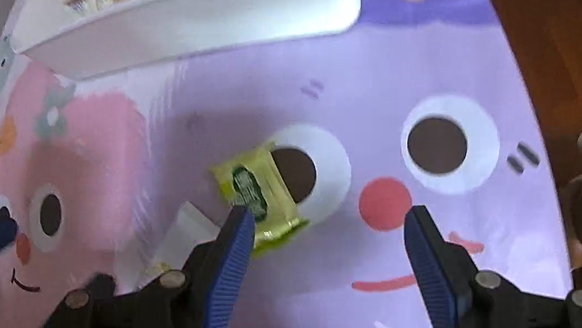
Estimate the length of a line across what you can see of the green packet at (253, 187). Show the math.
Real size ≈ 6.1 cm
Edge pixels: (237, 155), (282, 242)
Size in the image = √((282 − 237)² + (242 − 155)²) = 98 px
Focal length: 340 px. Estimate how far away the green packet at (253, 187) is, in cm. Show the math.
Depth = focal length × real size ÷ size in the image = 340 × 6.1 ÷ 98 = 21.2 cm
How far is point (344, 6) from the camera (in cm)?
21.9
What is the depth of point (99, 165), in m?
0.245
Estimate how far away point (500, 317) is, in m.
0.061
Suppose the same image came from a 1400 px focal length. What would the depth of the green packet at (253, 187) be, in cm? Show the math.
Depth = focal length × real size ÷ size in the image = 1400 × 6.1 ÷ 98 = 87.1 cm
